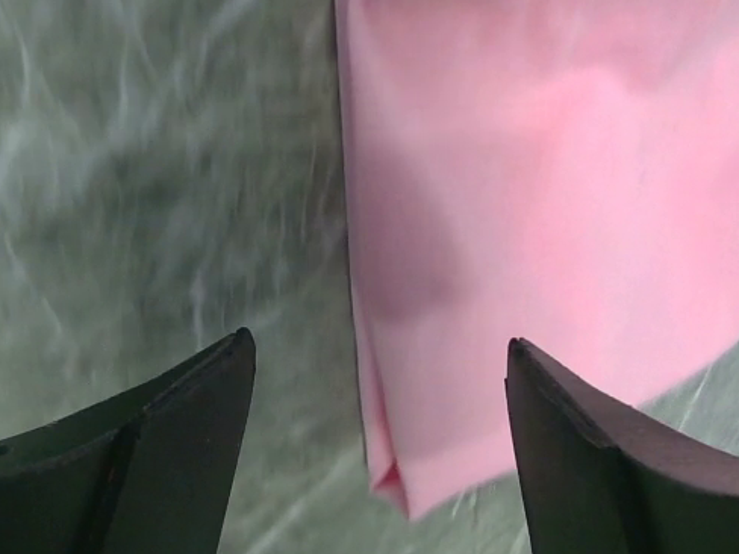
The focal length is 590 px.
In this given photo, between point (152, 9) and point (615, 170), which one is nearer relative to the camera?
point (152, 9)

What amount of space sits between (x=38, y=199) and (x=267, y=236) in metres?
0.059

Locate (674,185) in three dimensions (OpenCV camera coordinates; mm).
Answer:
(122, -37, 229)

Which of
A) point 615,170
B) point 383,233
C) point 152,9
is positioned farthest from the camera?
point 615,170

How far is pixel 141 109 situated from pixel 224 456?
0.087m

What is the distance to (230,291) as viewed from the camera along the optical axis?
0.582 feet

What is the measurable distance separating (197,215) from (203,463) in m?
0.075

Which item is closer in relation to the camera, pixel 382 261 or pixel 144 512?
pixel 144 512

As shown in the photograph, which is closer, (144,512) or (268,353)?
(144,512)

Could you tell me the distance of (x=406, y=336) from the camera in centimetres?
20.6

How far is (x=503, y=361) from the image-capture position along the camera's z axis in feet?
0.730

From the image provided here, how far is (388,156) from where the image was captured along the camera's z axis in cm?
18.0

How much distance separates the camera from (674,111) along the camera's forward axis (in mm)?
216

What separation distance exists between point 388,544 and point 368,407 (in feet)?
0.237

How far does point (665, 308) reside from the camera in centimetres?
25.3

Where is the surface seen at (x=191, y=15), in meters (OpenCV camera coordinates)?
(-0.044, -0.065, 0.149)

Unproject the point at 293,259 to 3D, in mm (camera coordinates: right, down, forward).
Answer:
(-23, -5, 184)

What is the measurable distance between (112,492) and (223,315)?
3.94 inches

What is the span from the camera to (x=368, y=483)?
230 mm

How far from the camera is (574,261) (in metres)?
0.220

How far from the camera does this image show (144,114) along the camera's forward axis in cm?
15.1

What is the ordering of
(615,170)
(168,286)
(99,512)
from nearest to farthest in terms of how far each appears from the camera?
(99,512), (168,286), (615,170)

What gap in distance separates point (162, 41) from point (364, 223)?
0.248 feet
